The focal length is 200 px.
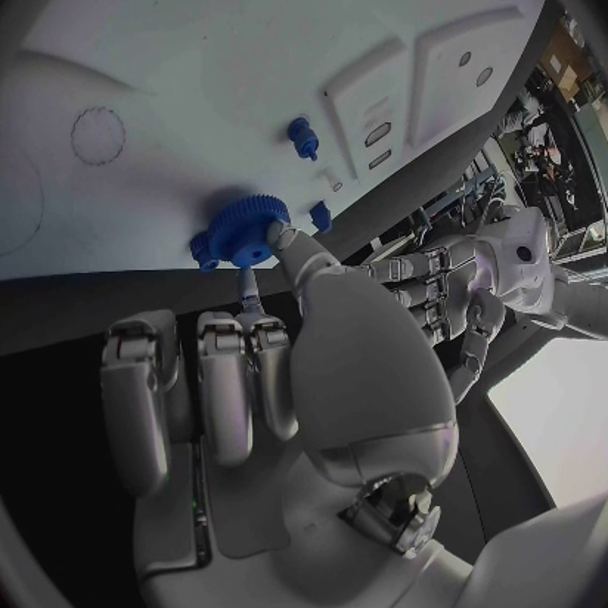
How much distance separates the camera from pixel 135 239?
0.09 m

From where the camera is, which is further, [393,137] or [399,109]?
[393,137]

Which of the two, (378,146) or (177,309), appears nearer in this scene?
(378,146)

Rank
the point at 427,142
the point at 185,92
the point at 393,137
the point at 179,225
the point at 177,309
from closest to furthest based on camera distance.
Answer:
the point at 185,92
the point at 179,225
the point at 393,137
the point at 427,142
the point at 177,309

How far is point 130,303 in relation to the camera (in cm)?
14.8

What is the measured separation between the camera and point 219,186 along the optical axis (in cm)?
10.3

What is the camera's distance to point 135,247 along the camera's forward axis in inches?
3.82

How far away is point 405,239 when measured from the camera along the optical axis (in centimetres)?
136.2

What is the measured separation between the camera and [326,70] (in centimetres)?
6.8

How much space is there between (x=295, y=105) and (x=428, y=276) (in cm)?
19.3

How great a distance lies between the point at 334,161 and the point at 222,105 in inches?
3.86

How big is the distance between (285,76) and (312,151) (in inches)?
1.39

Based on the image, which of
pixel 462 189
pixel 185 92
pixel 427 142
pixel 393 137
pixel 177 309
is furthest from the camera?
pixel 462 189

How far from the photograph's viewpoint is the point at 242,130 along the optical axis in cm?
8.0

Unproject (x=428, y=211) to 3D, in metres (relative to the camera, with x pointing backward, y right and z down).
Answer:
(-1.040, 0.777, -0.451)

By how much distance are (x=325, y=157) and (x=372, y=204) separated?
7.44 inches

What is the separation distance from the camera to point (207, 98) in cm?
5.6

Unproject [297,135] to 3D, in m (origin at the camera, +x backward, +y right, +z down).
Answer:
(-0.091, -0.003, -0.072)

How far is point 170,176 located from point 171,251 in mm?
62

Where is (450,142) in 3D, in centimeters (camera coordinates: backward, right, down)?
(-20.4, 21.5, -18.5)

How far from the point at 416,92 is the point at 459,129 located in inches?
6.76

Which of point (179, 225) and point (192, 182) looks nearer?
point (192, 182)

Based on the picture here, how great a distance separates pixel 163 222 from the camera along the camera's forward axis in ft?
0.32
